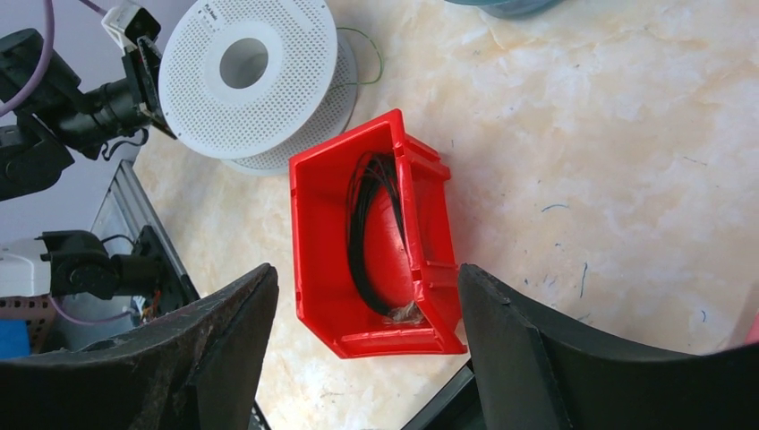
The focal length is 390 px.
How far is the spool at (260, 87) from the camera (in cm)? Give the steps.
True size ~ 20.7 cm
Opposite edges: (159, 87), (355, 87)
Size in pixels = 355 - 159 = 196 px
Depth = focal length * true size / size in pixels = 390 * 20.7 / 196 = 41.2 cm
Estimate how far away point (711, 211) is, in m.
0.231
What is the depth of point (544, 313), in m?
0.093
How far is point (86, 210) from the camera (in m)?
0.787
